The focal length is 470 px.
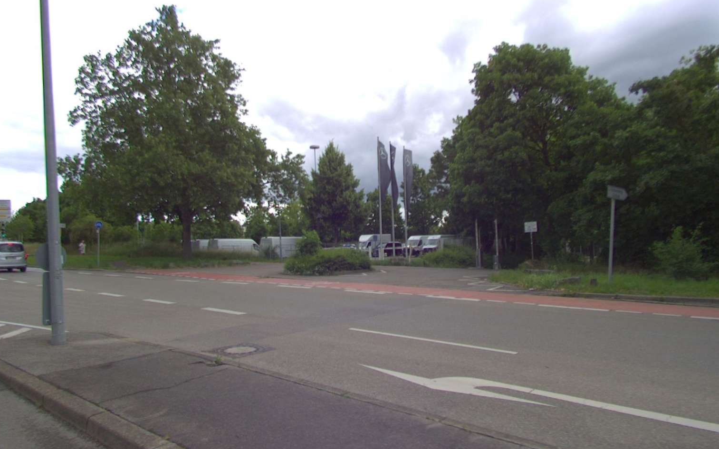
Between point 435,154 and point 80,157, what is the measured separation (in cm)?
2975

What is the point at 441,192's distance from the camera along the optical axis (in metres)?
45.5

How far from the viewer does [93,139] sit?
103ft

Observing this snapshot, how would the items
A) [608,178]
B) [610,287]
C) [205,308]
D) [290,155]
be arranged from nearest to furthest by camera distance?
[205,308]
[610,287]
[608,178]
[290,155]

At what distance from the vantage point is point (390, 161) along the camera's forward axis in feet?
108

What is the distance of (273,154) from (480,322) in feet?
87.4

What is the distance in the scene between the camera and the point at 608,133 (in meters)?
21.0

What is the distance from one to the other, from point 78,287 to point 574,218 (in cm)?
2234

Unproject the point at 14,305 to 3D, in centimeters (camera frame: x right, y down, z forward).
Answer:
(-970, 222, 1290)

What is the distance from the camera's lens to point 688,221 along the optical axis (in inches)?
773

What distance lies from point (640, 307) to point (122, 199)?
88.9 feet

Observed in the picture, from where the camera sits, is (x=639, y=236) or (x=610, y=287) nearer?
(x=610, y=287)

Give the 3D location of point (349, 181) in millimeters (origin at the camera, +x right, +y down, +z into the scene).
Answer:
(-877, -3702, 42375)

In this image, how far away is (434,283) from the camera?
19023 millimetres

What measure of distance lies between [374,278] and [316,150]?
162ft

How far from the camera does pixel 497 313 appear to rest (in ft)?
34.3

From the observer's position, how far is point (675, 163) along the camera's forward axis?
18629 mm

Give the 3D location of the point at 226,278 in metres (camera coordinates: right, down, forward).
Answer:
(-6.57, 2.58, 23.09)

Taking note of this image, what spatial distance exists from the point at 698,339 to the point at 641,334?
0.76 m

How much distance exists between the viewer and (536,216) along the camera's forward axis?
84.2ft

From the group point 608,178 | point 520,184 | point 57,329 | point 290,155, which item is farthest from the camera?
point 290,155

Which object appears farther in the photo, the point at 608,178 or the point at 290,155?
the point at 290,155

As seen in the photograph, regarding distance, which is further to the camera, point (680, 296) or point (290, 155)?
point (290, 155)
